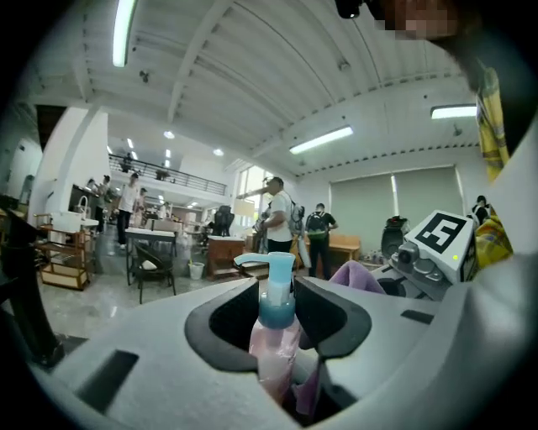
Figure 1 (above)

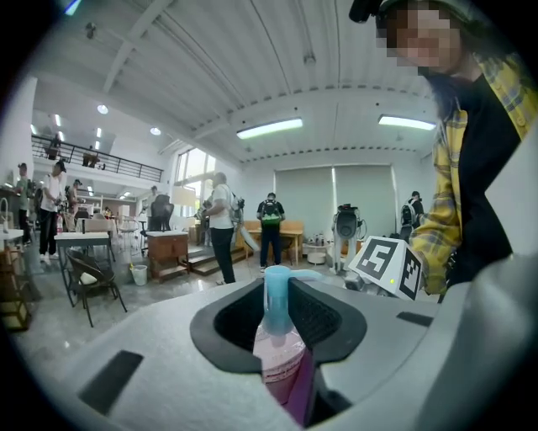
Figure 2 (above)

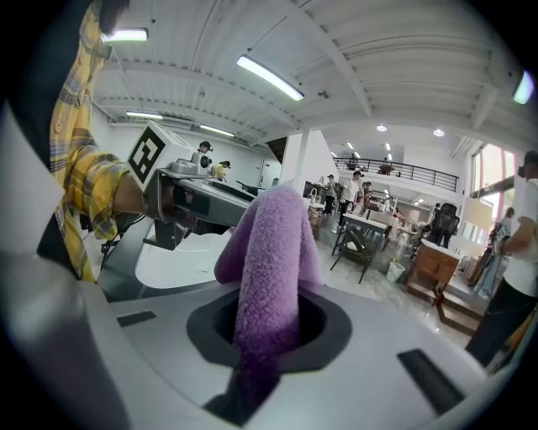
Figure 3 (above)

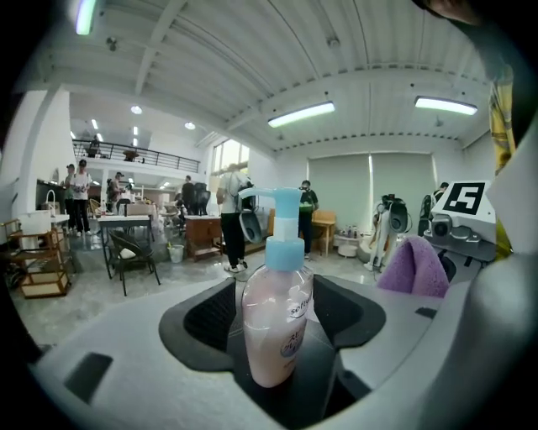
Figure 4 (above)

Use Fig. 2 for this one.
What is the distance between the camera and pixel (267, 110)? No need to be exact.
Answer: 1.8 m
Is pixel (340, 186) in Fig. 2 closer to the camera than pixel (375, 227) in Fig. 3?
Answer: nope
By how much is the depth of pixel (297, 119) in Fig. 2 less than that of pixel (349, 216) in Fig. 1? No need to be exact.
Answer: 1.5 m
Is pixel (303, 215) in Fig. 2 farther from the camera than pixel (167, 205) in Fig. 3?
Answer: yep
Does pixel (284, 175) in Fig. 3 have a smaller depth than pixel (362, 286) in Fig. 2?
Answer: nope
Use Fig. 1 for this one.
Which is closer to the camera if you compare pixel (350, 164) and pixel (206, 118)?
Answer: pixel (206, 118)
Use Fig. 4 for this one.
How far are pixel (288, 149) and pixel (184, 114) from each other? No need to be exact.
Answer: 3.0 m
